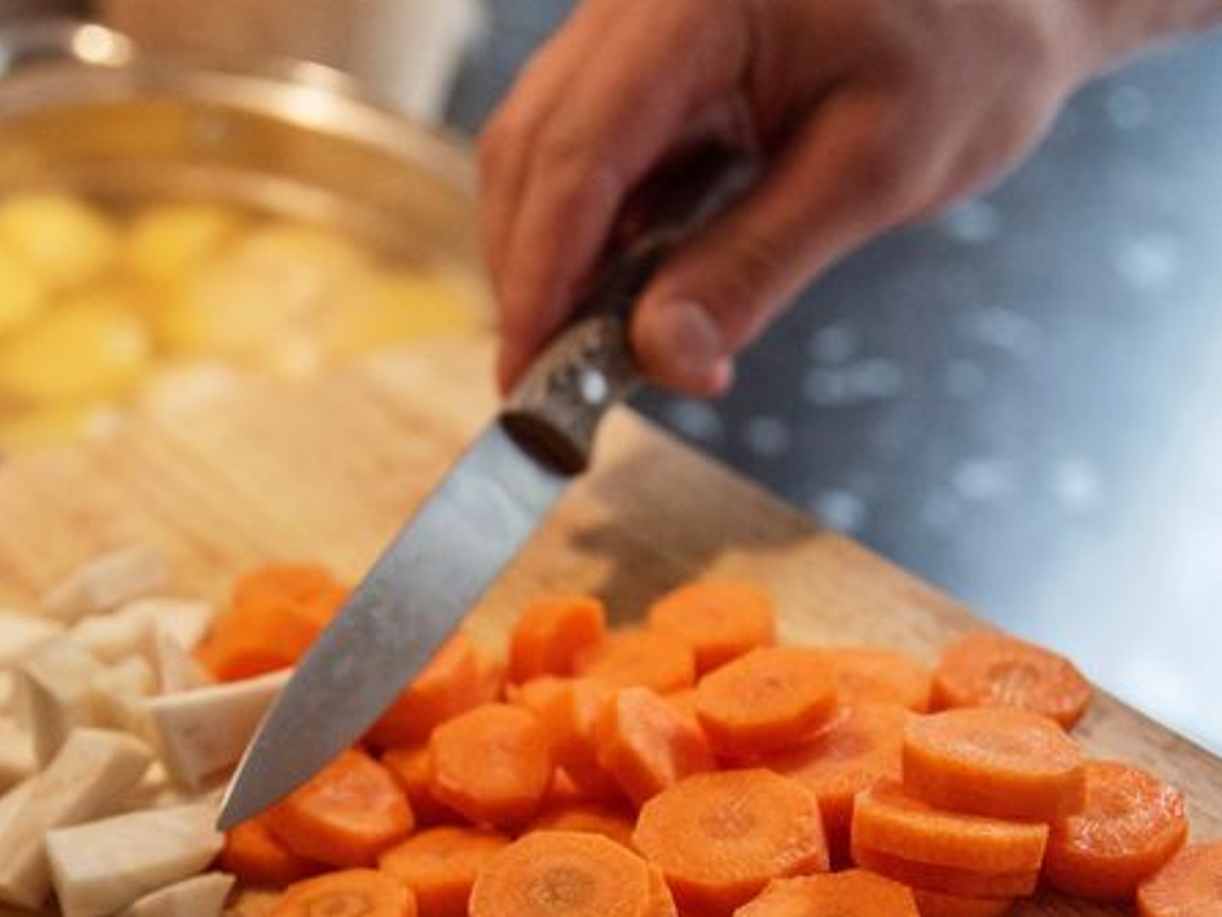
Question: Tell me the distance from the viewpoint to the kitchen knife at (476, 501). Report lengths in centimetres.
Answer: 62.7 cm

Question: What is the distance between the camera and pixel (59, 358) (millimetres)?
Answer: 917 mm

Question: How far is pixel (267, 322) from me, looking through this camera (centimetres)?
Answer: 92.9 cm

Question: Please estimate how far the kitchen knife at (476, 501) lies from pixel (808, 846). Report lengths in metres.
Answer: 0.100 m

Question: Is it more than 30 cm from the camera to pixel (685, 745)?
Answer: yes

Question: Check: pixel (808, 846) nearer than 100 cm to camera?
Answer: yes

